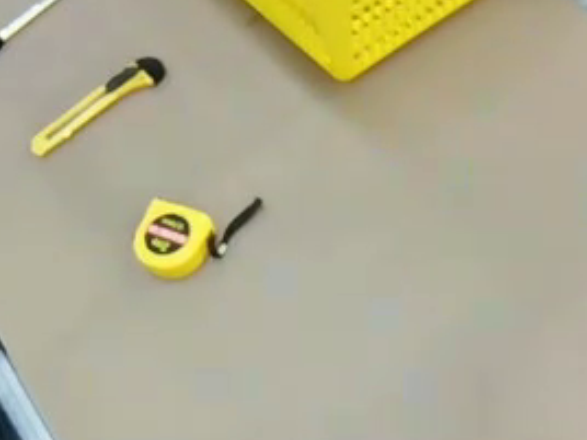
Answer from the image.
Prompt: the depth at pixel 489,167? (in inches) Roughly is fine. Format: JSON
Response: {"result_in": 25}

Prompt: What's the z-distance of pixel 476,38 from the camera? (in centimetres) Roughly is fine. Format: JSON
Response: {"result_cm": 70}

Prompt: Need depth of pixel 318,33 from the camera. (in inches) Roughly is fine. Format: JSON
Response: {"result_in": 25}

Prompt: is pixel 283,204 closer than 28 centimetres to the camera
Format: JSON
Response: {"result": false}

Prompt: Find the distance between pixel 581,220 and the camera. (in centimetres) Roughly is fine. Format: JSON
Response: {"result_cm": 59}

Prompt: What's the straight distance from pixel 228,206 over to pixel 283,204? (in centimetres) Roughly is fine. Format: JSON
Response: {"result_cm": 5}

